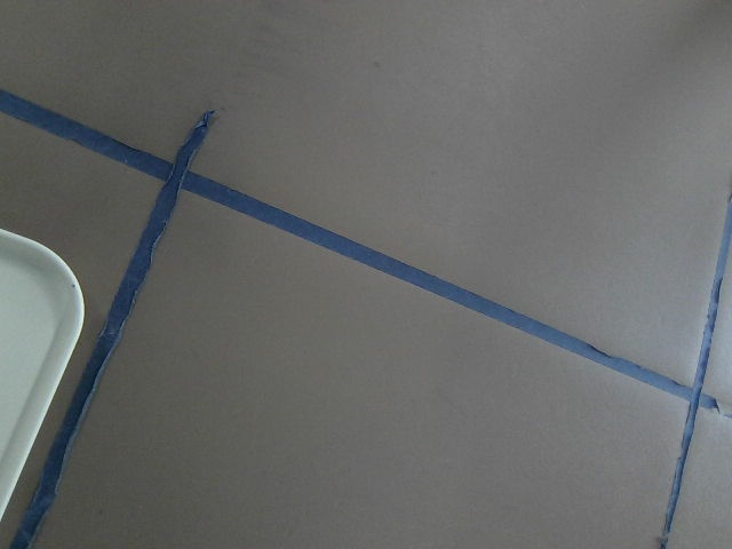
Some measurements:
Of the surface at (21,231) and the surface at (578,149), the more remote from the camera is the surface at (578,149).
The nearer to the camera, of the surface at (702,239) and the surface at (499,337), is the surface at (499,337).
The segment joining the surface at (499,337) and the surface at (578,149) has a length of 0.15 m.
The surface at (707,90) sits 0.43 m from the camera.
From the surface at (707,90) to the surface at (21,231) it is 0.49 m.
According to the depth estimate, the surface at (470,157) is 0.34 m from the camera.
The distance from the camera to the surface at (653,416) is 0.39 m.
